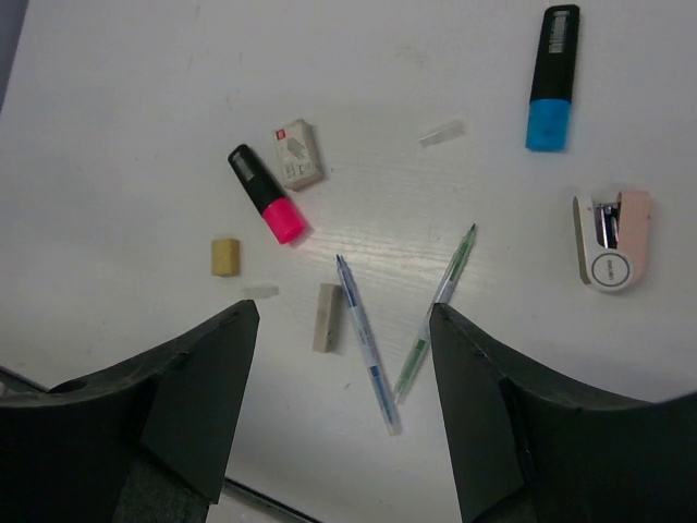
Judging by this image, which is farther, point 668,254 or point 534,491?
point 668,254

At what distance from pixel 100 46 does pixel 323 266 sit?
0.40 m

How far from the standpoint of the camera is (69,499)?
60mm

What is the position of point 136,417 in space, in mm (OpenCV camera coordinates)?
(-38, 27, 72)

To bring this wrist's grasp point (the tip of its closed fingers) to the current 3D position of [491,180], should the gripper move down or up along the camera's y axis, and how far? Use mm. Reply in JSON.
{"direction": "up", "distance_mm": 77}

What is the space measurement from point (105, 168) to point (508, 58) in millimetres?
425

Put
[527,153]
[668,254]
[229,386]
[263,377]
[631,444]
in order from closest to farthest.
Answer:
[631,444] < [229,386] < [668,254] < [527,153] < [263,377]

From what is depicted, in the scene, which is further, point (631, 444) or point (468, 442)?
point (468, 442)

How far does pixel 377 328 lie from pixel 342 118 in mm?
181

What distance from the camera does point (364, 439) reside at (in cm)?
32.9

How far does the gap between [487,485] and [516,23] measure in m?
0.34

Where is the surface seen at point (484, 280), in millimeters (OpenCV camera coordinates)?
(91, 16, 310)

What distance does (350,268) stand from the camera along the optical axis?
350 mm

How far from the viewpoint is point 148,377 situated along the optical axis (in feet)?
0.27

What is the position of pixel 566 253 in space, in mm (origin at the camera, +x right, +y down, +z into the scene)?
(143, -3, 292)

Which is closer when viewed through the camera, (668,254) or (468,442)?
(468,442)

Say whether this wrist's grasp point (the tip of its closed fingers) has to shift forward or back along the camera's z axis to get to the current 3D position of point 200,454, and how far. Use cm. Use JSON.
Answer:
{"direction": "back", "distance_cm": 4.9}

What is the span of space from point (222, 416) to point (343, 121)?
0.30m

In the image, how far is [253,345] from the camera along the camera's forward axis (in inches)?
5.79

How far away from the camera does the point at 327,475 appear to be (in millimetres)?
337

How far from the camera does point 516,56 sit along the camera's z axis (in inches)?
12.60

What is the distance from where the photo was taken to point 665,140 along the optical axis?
0.914 ft

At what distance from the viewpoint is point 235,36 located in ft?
1.39

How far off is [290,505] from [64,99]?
20.45 inches

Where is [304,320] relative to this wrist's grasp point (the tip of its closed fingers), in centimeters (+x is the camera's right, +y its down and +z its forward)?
(-3.9, 3.3, 21.0)

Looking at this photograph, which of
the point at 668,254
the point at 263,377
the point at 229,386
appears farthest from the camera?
the point at 263,377

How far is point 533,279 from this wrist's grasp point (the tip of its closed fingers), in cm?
19.7
